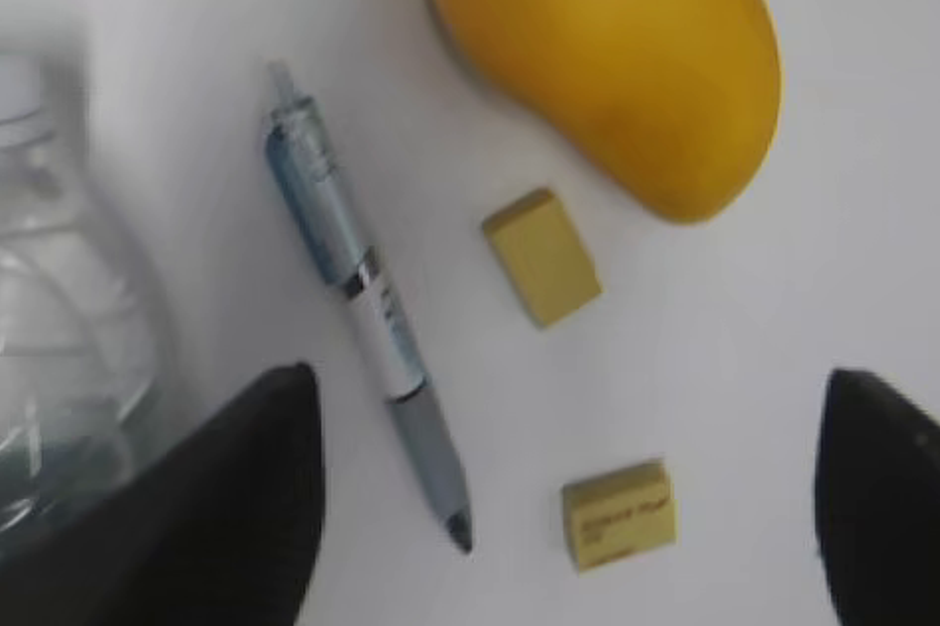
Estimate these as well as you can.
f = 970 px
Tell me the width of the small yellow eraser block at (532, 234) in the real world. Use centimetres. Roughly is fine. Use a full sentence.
A grasp on the small yellow eraser block at (532, 234) requires a jaw opening of about 2 cm.
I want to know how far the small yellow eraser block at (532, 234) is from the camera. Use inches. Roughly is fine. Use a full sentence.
The camera sees the small yellow eraser block at (532, 234) at a depth of 10 in.
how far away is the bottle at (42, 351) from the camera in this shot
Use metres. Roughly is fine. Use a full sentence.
The camera is separated from the bottle at (42, 351) by 0.20 m.
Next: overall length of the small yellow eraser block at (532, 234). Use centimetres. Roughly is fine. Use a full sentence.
The real-world length of the small yellow eraser block at (532, 234) comes to approximately 3 cm.
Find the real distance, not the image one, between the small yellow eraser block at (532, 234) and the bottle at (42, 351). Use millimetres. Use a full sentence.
The 3D distance between the small yellow eraser block at (532, 234) and the bottle at (42, 351) comes to 118 mm.
